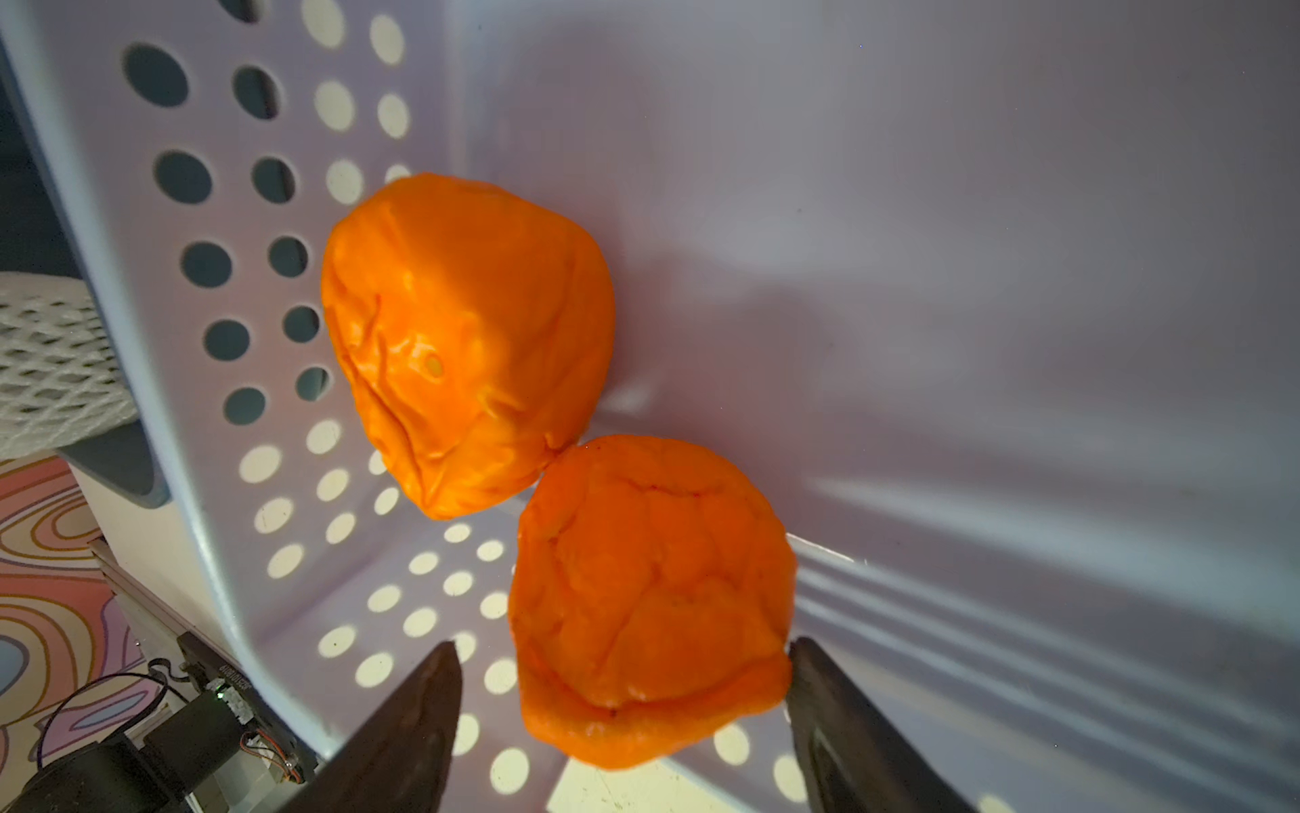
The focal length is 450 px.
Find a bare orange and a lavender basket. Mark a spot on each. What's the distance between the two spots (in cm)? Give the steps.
Bare orange: at (647, 598), depth ≈ 8.7 cm
Lavender basket: at (986, 282), depth ≈ 9.0 cm
Gap in the image plane ≈ 8.9 cm
Depth gap = 9.0 - 8.7 = 0.3 cm
Straight-line distance = √(gap in the image plane² + depth gap²) = √(8.9² + 0.3²) = 8.9 cm
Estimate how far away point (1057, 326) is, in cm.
8.8
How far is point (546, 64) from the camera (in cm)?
11.4
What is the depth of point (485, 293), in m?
0.09
